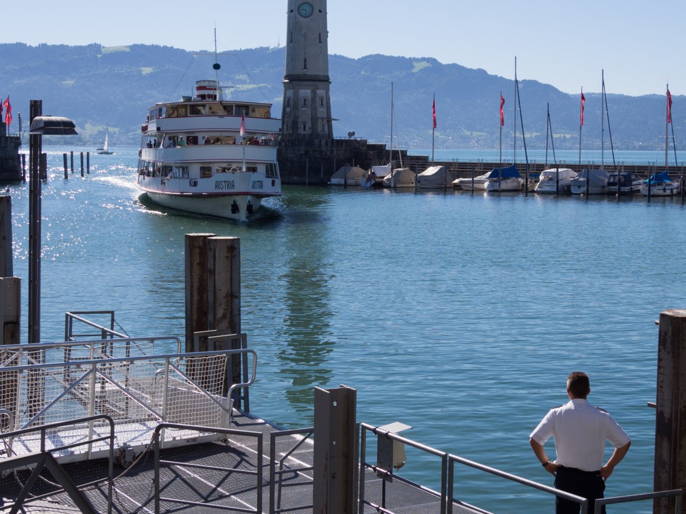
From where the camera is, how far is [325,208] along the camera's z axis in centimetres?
7670

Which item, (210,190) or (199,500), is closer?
(199,500)

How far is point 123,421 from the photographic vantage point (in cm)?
1113

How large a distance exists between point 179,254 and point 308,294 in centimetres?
1321

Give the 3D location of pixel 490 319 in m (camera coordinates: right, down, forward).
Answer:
(4.07, 1.72, 28.13)

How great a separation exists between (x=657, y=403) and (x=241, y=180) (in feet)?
174

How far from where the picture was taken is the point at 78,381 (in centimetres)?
1038

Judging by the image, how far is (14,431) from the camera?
27.3 feet

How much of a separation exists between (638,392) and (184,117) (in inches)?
1808

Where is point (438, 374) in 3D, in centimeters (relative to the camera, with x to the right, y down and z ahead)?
(199, 245, 2114)

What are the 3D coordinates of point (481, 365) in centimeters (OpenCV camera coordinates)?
(300, 235, 2199)

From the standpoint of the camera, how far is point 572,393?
7.94m

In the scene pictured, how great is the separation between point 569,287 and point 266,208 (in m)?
37.8

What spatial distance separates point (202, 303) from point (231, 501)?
534 cm

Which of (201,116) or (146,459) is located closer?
(146,459)

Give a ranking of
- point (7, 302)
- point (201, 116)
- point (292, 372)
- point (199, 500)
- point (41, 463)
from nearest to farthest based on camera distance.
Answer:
point (41, 463)
point (199, 500)
point (7, 302)
point (292, 372)
point (201, 116)

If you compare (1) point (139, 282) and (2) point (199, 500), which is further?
(1) point (139, 282)

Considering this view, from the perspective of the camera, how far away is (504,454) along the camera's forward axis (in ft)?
52.0

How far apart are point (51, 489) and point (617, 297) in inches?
982

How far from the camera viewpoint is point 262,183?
61.7 m

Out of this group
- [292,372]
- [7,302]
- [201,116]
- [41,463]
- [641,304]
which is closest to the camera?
[41,463]

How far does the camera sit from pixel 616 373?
21.0 m

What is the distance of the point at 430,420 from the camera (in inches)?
700
